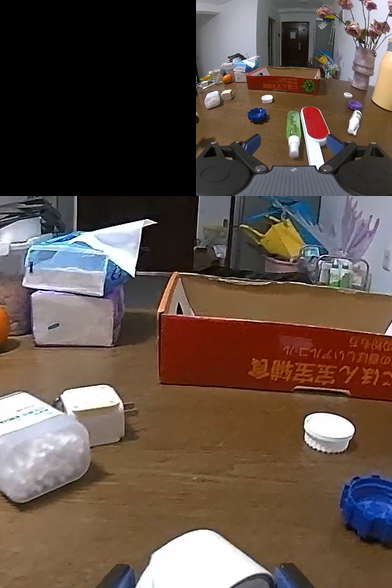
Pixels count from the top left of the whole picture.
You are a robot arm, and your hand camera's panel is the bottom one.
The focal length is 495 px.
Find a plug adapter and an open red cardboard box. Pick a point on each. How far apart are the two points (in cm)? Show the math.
Plug adapter: pixel (94, 410), depth ~ 35.4 cm
Open red cardboard box: pixel (315, 344), depth ~ 44.9 cm
Difference across the image ~ 19.7 cm
Depth difference = 44.9 - 35.4 = 9.5 cm
Total distance = sqrt(difference across the image**2 + depth difference**2) = sqrt(19.7**2 + 9.5**2) = 21.9 cm
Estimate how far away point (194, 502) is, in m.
0.319
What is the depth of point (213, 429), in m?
0.403
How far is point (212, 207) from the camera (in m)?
4.339
